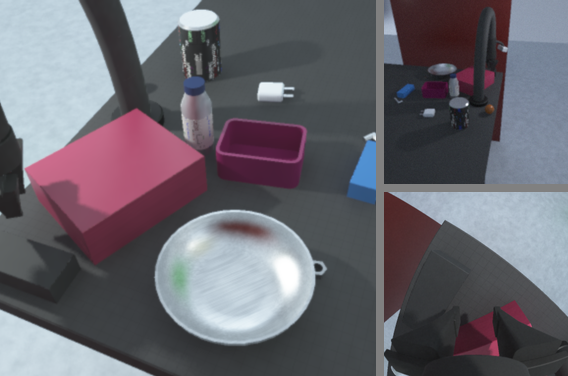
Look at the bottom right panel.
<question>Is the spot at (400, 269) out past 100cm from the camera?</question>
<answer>Nope</answer>
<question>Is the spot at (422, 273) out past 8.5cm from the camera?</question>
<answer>Yep</answer>
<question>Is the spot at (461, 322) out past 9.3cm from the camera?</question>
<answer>Yep</answer>
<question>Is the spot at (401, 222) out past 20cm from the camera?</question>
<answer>Yep</answer>
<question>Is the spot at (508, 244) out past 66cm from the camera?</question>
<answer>Yep</answer>
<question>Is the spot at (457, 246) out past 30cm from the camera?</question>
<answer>Nope</answer>
